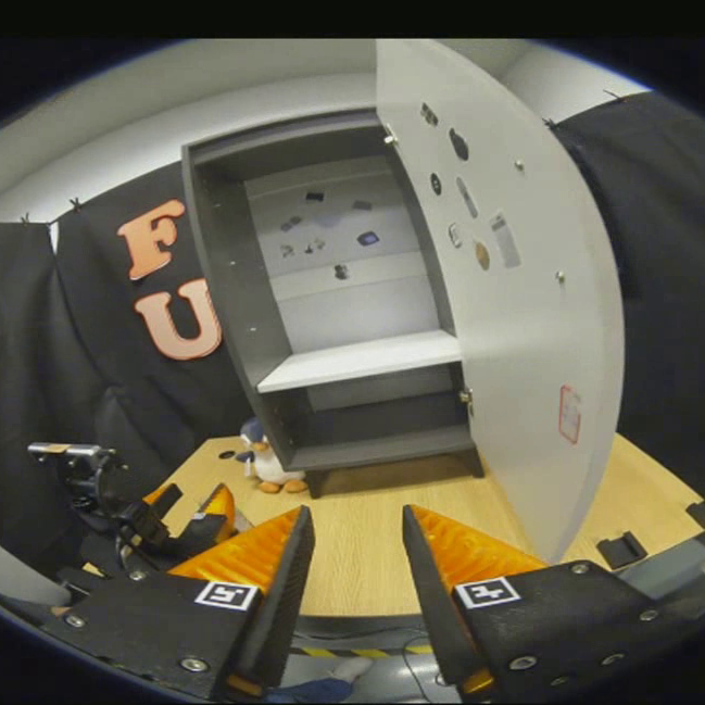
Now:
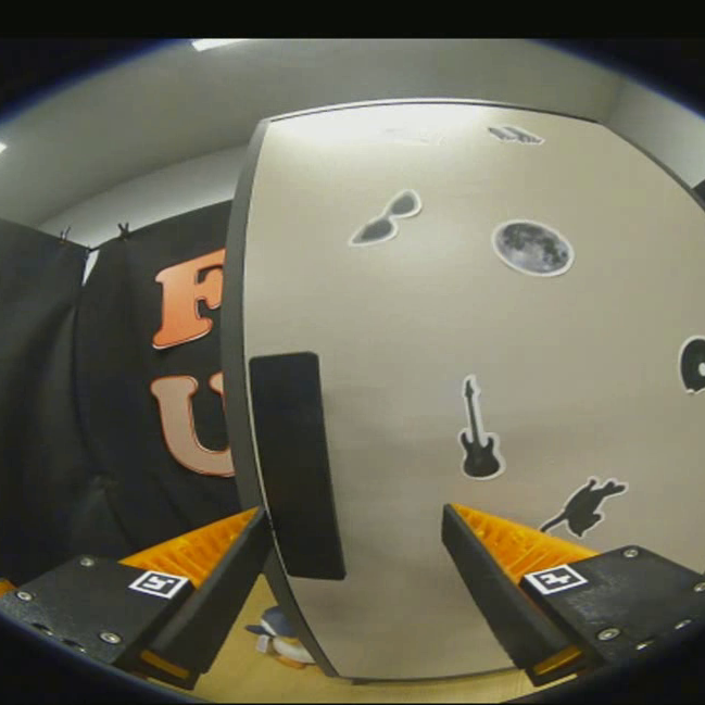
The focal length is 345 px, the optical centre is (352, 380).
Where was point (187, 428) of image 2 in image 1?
[168, 328]
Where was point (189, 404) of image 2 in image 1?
[166, 311]
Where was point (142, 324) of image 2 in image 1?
[116, 266]
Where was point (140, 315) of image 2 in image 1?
[113, 261]
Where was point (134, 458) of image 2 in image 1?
[131, 377]
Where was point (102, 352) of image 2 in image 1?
[79, 297]
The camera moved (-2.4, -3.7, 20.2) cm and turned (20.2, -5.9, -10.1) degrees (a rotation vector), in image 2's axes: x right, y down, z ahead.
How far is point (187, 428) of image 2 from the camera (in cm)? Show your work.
Match in image 1: (168, 328)
Lens distortion: too large to triangulate
Estimated depth ≈ 83.9 cm
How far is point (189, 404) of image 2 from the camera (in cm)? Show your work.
Match in image 1: (166, 311)
Lens distortion: too large to triangulate
Estimated depth ≈ 85.2 cm
